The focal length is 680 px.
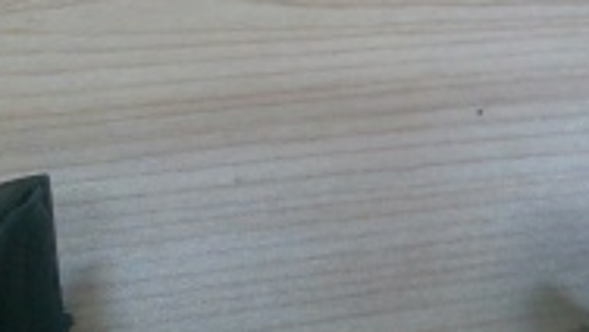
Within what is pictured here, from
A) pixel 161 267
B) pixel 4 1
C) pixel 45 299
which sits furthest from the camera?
pixel 4 1

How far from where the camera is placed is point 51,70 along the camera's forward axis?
118 mm

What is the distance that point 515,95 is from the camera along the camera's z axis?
0.119m

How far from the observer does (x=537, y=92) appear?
0.120 meters

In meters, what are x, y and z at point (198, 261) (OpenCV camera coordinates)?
(-0.015, 0.015, 0.102)

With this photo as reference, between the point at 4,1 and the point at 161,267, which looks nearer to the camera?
the point at 161,267

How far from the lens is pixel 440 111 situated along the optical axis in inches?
4.60

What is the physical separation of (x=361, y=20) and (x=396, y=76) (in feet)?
0.045

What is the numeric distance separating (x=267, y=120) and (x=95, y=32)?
3.6cm

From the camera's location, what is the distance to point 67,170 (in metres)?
0.109

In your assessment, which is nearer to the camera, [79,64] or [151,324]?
[151,324]

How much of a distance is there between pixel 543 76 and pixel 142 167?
0.071m

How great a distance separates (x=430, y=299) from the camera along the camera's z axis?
10.1 cm

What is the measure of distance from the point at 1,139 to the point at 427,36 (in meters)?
0.076

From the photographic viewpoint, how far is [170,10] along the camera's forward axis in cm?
12.6

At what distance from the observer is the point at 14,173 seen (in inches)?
4.26

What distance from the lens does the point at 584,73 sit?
0.400 ft

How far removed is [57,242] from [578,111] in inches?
3.48

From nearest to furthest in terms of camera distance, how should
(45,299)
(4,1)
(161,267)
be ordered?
(45,299) < (161,267) < (4,1)

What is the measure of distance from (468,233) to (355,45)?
40mm

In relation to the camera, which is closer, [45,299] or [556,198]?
[45,299]

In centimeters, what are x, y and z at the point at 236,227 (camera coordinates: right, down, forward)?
(-0.9, 1.0, 10.5)

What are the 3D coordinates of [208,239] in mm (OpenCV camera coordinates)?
(-13, 11, 104)
